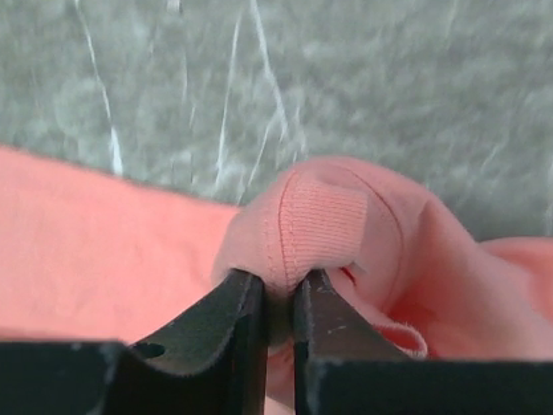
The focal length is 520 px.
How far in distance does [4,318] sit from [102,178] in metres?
0.096

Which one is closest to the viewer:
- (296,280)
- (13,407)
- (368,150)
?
(13,407)

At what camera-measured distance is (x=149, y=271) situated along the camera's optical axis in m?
0.300

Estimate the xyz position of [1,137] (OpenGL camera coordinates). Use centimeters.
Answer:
(-15.8, 4.1, -30.6)

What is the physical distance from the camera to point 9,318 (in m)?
0.301

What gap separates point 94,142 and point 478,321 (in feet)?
0.746

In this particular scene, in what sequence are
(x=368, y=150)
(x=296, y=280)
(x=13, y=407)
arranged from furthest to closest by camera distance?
(x=368, y=150) → (x=296, y=280) → (x=13, y=407)

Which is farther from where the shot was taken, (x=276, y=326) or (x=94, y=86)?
(x=94, y=86)

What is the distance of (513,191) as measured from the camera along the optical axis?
0.297m

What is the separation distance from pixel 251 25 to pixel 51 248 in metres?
0.173

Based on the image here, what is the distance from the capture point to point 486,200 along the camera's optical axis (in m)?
0.297

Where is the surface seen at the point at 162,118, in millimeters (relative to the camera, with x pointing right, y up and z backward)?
(-66, 52, -305)

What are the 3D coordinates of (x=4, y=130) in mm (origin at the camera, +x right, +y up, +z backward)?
(-157, 45, -307)

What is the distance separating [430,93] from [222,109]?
4.85 inches

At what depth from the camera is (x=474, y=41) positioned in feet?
0.991

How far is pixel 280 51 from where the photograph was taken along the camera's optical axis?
0.305 meters

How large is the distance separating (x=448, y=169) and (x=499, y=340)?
11.1 centimetres

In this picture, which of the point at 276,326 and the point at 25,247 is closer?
the point at 276,326

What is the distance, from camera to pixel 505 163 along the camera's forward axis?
0.978 ft

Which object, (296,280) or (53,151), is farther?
(53,151)

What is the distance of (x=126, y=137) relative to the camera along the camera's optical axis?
305 mm

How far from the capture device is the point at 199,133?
0.304 m

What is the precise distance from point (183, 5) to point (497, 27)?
0.620ft
